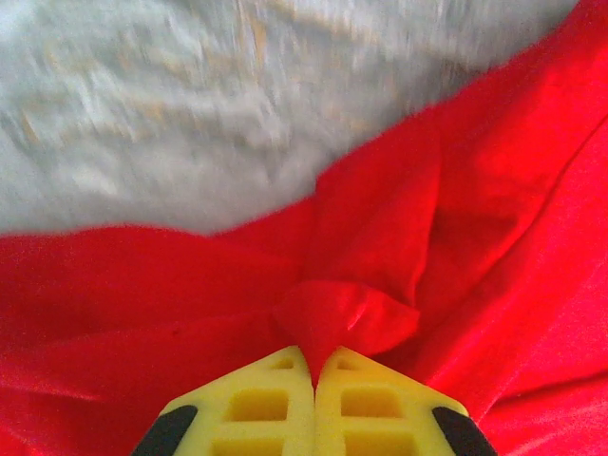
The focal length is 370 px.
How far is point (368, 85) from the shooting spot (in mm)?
155

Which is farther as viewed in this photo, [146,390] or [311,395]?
[146,390]

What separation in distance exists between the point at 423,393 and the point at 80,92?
0.148 metres

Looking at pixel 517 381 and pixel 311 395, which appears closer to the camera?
pixel 311 395

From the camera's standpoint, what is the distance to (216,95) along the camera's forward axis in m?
0.145

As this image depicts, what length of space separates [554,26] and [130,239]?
0.675 ft

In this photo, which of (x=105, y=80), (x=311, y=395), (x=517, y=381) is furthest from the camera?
(x=517, y=381)

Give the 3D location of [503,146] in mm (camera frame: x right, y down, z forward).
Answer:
(79, -33, 149)

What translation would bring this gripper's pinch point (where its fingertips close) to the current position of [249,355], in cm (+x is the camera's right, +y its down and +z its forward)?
(-2.4, 1.4, 5.2)

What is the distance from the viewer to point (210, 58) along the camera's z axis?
0.142 m

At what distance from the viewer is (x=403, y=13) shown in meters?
0.152

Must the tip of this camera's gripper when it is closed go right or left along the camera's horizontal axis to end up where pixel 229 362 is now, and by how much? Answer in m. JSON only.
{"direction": "left", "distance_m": 0.032}

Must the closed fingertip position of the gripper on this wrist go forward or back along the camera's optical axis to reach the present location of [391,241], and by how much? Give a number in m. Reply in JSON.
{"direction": "forward", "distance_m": 0.052}

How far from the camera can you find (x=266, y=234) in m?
0.157

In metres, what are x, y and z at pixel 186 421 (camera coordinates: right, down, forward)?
(-0.019, 0.031, 0.059)

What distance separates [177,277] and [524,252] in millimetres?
145

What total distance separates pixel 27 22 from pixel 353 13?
0.118m

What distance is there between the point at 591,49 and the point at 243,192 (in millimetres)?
149

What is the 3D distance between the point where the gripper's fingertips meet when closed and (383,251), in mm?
64

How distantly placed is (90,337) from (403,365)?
12.2cm

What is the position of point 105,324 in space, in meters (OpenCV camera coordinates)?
(-0.081, 0.038, 0.147)

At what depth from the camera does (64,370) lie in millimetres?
135

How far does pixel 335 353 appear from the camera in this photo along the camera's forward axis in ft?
0.279

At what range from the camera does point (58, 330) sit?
0.144 meters

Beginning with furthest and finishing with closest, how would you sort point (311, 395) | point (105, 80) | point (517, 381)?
point (517, 381), point (105, 80), point (311, 395)

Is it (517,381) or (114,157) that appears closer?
(114,157)

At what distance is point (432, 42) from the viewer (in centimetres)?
15.7
